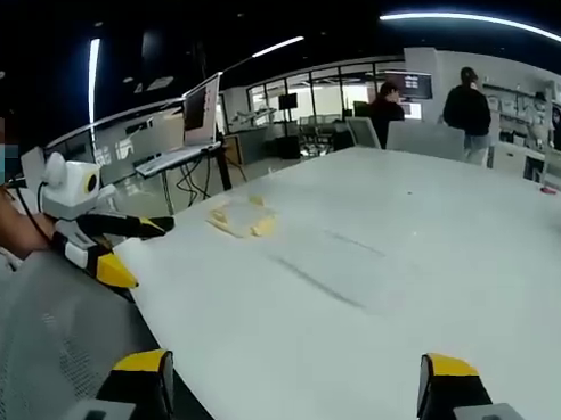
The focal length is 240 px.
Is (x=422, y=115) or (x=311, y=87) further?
(x=311, y=87)

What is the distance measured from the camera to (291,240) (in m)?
0.401

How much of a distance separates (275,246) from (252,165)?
447.3cm

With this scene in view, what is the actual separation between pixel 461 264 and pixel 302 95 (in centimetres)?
555.2

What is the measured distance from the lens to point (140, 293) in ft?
1.051

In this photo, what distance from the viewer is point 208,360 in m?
0.201

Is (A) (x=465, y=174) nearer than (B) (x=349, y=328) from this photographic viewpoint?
No

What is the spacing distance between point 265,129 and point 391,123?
404.8cm

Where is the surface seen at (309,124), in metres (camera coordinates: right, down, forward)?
(0.586, -1.809, 4.802)

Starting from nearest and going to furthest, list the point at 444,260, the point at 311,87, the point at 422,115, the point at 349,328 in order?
the point at 349,328 < the point at 444,260 < the point at 422,115 < the point at 311,87

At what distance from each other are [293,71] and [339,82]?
3.631 ft

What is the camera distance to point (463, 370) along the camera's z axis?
55 mm

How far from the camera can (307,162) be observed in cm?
97.1

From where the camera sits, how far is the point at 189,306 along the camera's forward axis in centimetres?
28.1

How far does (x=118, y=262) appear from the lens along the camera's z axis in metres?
0.208

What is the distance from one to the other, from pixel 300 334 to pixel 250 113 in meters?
5.531

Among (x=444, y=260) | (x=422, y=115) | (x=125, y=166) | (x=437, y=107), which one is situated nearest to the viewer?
(x=444, y=260)

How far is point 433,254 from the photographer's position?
297mm

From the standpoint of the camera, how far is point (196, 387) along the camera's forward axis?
17.0 centimetres

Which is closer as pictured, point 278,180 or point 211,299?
point 211,299

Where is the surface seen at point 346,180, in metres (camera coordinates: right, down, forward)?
(0.187, -0.088, 0.670)

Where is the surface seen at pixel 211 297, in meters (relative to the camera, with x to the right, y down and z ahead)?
(-0.093, 0.114, 0.293)

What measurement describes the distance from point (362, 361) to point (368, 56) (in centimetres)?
540.2
